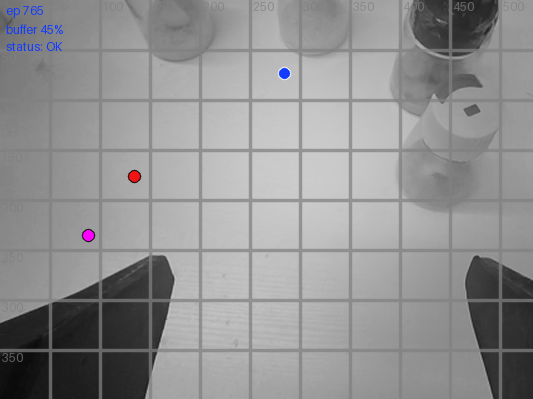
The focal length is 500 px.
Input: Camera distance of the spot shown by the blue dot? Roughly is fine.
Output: Approximately 435 millimeters.
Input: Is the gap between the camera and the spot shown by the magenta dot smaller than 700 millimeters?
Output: Yes.
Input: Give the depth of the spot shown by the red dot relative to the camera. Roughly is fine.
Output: Approximately 414 millimeters.
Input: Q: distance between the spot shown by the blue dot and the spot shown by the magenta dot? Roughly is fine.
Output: Approximately 210 millimeters.
